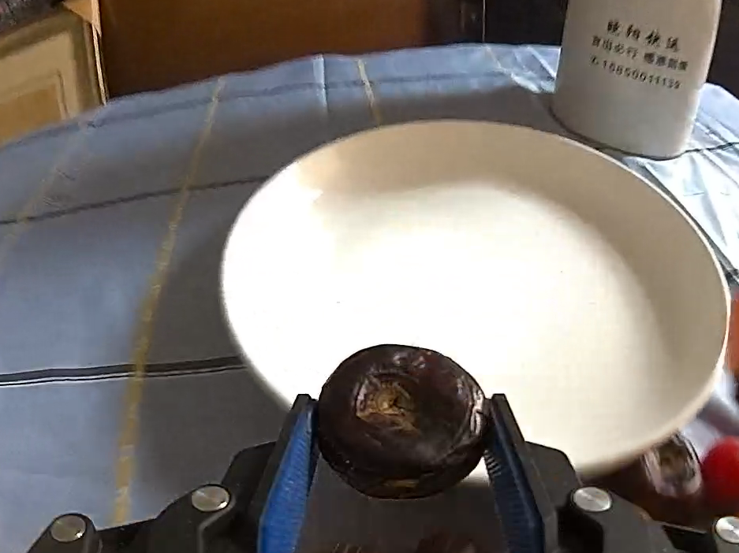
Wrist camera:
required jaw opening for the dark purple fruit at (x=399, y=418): 3.9 cm.
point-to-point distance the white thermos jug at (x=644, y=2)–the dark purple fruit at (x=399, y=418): 36.3 cm.
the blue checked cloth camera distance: 21.5 cm.
